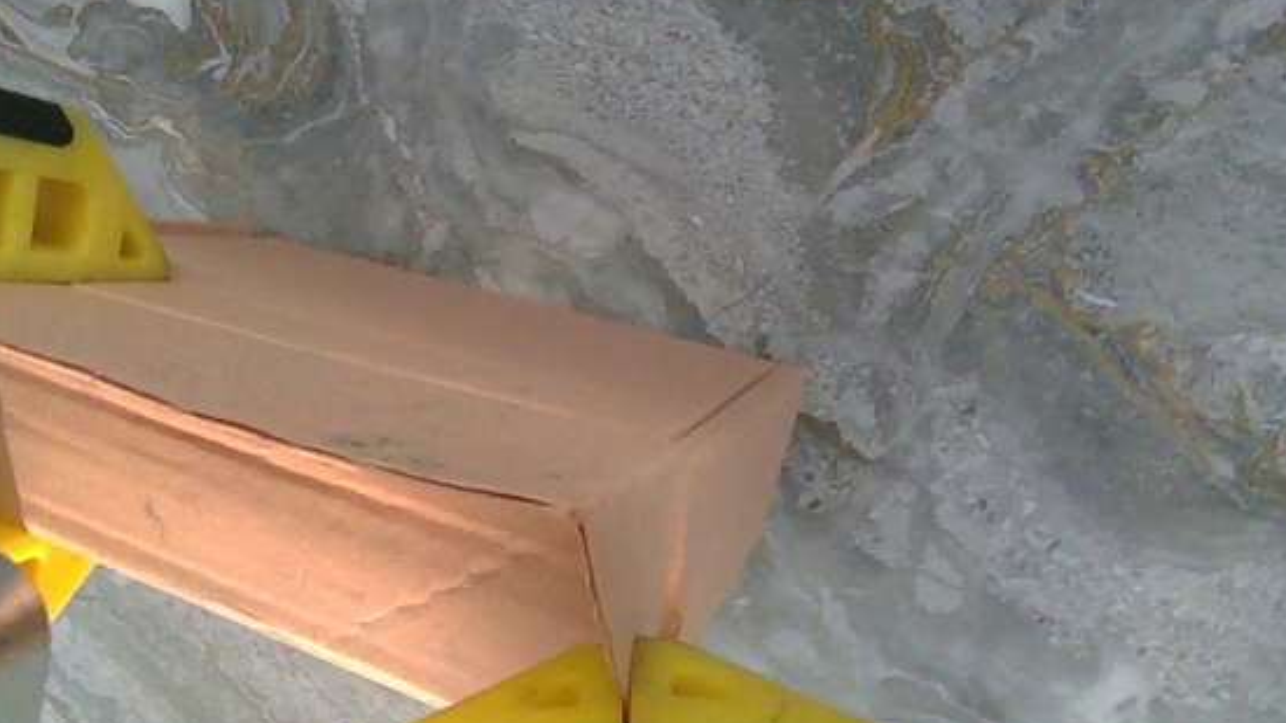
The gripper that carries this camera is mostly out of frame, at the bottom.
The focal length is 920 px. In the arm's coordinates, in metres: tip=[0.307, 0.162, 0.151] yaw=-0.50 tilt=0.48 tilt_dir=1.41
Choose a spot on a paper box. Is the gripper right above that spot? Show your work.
Paper box: pixel (433, 483)
Spot straight below the gripper: (717, 493)
Error right in the image ≈ -0.020 m
Error up in the image ≈ 0.021 m
Image right, in the arm's axes = (cos(yaw), sin(yaw)) = (cos(-0.50), sin(-0.50)) = (0.878, -0.479)
Image up, in the arm's axes = (-sin(yaw), cos(yaw)) = (0.479, 0.878)
Move = error right · image right + error up · image up = -0.020 · (0.878, -0.479) + 0.021 · (0.479, 0.878) = (-0.008, 0.028) m
Goal = tip + move = (0.307, 0.162) + (-0.008, 0.028) = (0.299, 0.190) m
Length of the move = √((-0.008)² + 0.028²) = 0.029 m
Lined up (within 0.02 m)? 0.029 ≥ 0.02, so no
